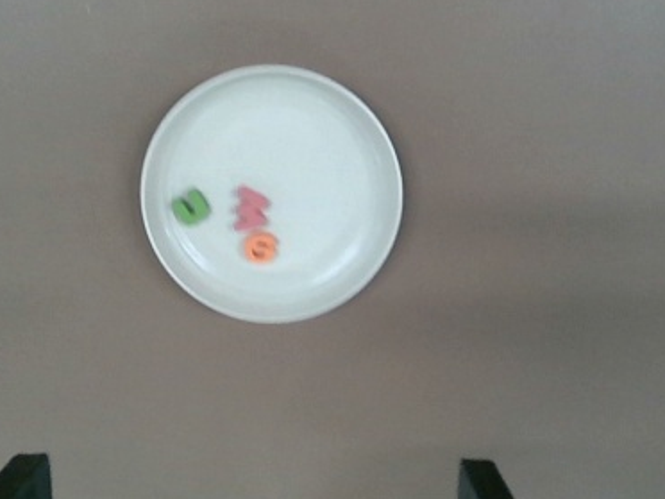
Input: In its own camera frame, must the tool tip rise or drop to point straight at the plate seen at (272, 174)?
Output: up
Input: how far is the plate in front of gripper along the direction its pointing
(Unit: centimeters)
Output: about 38.6 cm
